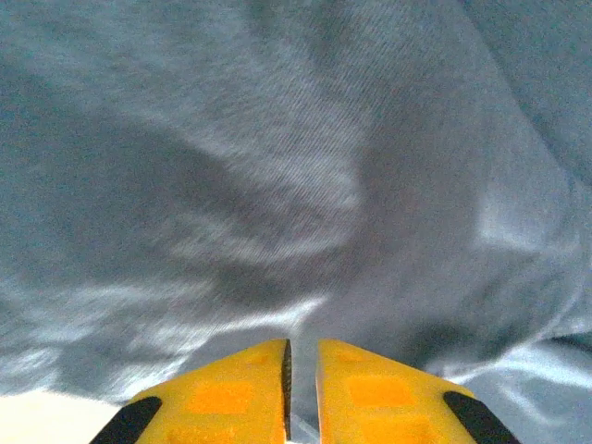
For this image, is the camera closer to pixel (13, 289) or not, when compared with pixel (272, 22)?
No
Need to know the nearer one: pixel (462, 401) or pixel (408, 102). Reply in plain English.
Pixel (462, 401) is nearer.
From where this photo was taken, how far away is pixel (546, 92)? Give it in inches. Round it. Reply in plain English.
About 4 inches from the camera.
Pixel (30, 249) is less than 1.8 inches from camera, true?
No
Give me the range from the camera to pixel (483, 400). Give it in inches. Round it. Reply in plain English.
6 inches.
